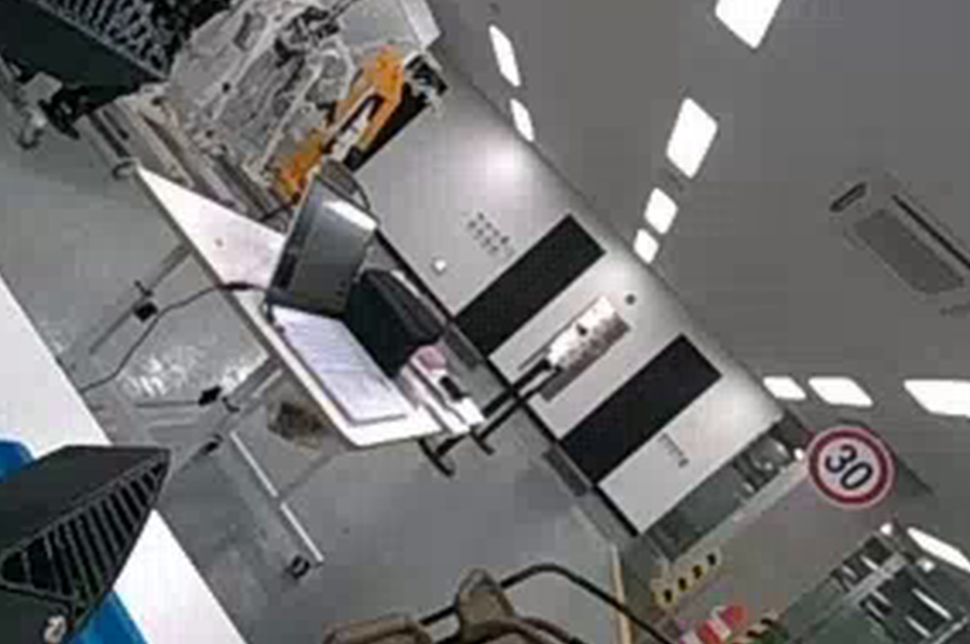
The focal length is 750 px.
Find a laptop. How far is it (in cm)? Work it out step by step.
Position in the image: (330, 238)
Opposite edges: (308, 190), (351, 419)
Size in the image = √((351 − 308)² + (419 − 190)²) = 233 px
Physical size ≈ 37.7 cm
Distance = focal length × physical size / size in the image = 750 × 37.7 / 233 = 121.4 cm
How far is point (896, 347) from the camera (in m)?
4.977
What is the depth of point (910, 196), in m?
3.534
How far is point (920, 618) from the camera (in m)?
8.234
